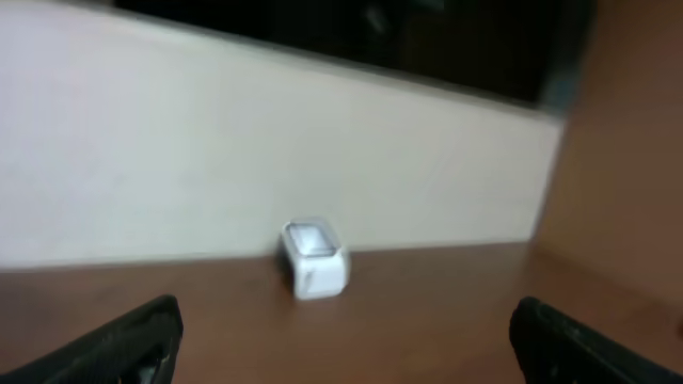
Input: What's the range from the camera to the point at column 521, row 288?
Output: 71.9 cm.
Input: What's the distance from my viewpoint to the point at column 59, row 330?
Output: 39.1 cm.
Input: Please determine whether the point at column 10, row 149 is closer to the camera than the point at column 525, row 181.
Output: Yes.
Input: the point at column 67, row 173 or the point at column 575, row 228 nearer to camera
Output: The point at column 67, row 173.
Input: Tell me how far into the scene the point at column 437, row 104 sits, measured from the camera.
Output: 76.4 cm.
